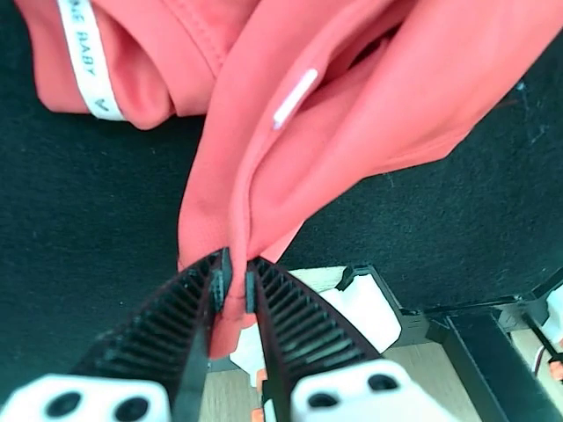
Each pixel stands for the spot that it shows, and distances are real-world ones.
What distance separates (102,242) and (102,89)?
9.7 cm

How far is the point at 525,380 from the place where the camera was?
0.803 feet

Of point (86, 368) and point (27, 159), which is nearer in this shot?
point (86, 368)

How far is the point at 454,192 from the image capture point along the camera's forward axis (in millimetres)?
232

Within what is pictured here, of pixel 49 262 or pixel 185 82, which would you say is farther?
pixel 49 262

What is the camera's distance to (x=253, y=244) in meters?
0.134

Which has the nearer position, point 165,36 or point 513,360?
point 165,36

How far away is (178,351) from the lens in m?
0.088

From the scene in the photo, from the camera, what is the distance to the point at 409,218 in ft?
0.783

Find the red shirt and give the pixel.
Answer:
[352,105]

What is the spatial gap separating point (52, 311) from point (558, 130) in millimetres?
302

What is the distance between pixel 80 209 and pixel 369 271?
171 mm

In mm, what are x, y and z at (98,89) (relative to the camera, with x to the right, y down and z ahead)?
(-59, -39, 136)

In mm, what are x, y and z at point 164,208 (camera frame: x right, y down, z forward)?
(-53, 2, 200)

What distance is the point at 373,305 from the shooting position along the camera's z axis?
0.256 metres

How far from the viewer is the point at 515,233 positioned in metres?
0.258

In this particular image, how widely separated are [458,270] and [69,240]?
0.240m

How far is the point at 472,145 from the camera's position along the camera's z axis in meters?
0.216
